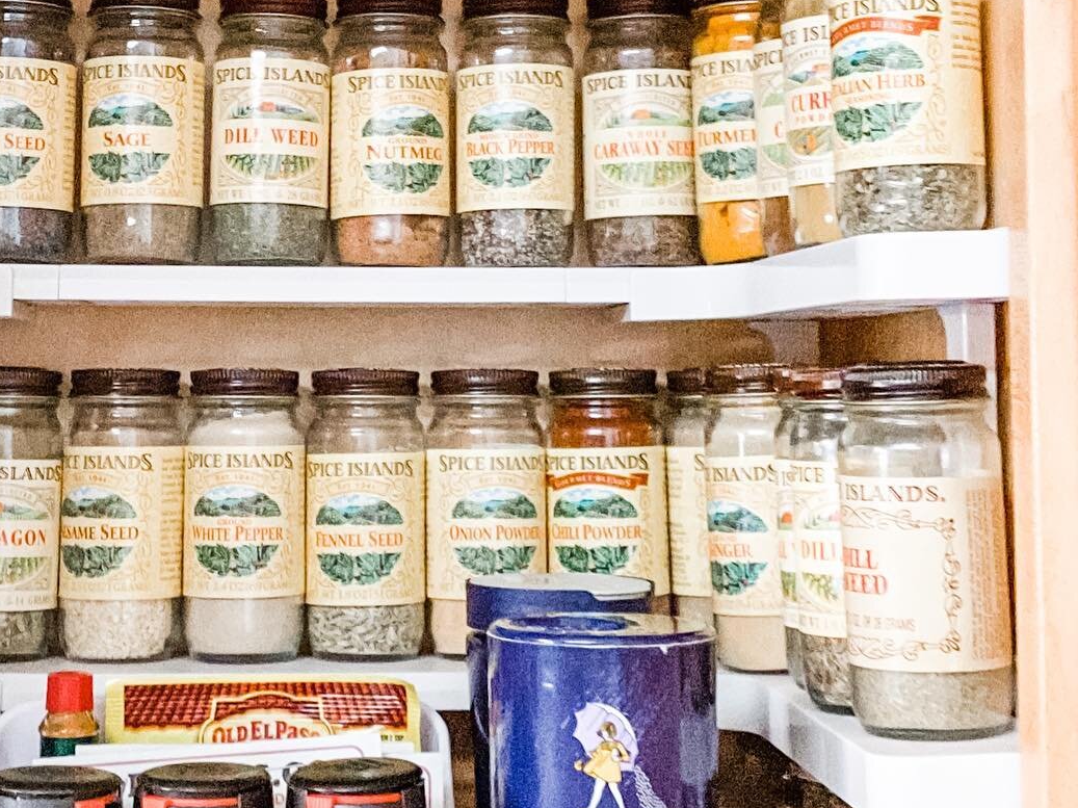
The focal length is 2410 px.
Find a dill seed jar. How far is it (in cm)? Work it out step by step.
Location: (923, 552)
Opposite edges: (913, 363), (937, 737)
Apparent span = √((937 − 913)² + (737 − 363)²) = 375 px
True span ≈ 10.9 cm
Depth = focal length × true span ÷ apparent span = 2410 × 10.9 ÷ 375 = 70.1 cm
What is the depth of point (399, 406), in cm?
84.8
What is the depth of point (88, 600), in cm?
83.7
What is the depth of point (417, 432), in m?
0.852
